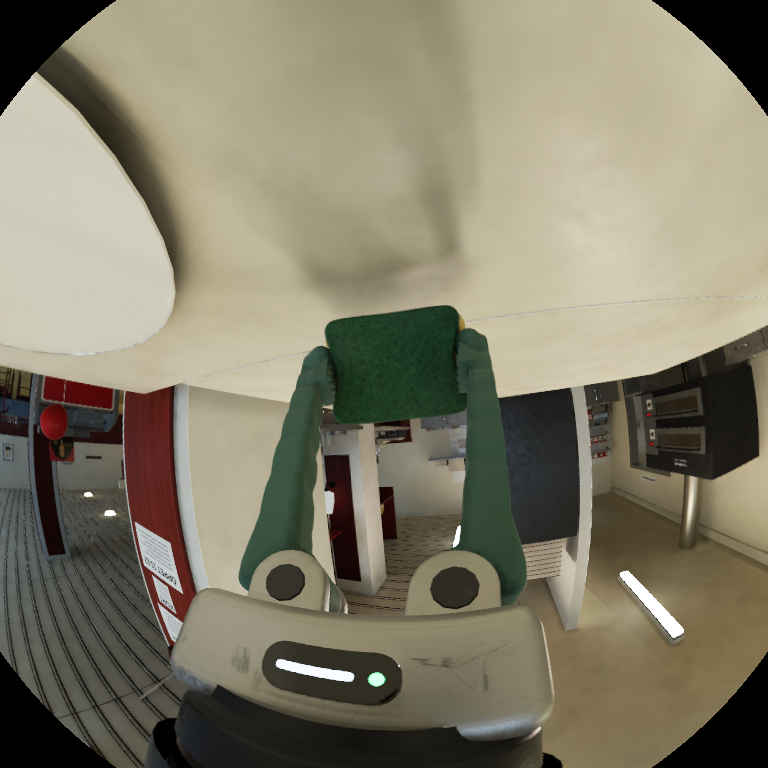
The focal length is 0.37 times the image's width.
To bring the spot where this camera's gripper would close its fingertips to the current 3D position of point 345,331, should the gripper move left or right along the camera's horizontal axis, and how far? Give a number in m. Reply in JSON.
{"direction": "left", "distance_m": 0.030}

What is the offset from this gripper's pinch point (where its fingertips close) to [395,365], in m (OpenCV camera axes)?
(0.000, 0.006, -0.003)

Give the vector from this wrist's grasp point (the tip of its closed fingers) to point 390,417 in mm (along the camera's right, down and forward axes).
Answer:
(-3, 38, -2)

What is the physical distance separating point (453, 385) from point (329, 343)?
3.02 inches

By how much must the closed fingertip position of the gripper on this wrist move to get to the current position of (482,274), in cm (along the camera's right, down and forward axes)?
(6.2, -5.9, 0.7)

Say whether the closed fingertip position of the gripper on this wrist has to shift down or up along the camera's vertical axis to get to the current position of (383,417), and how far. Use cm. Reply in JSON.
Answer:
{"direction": "down", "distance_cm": 3.8}

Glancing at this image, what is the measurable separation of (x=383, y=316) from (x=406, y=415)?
6.2 cm

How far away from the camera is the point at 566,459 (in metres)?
1.579

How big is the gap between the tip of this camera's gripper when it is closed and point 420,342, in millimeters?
18

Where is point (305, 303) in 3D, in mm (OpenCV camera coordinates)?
(-60, -62, 205)

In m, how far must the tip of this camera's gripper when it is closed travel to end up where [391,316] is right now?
0.024

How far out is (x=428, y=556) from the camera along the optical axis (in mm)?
3459

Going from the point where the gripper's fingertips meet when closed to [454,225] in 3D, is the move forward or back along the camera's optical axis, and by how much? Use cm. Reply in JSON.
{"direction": "back", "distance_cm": 4.3}

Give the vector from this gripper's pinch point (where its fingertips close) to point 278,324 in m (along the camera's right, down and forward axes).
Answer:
(-0.101, -0.036, 0.064)

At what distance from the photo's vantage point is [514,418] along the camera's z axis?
1.745 metres

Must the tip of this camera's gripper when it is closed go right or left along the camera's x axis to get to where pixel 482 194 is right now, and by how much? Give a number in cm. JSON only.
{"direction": "right", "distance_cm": 3.9}

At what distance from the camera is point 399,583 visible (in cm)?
274.1

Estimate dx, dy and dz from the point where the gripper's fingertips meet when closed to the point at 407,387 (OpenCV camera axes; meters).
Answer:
(0.007, 0.020, -0.004)

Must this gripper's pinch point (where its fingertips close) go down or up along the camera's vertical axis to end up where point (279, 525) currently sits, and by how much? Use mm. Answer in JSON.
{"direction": "down", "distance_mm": 54}

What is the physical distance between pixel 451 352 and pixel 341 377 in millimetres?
66
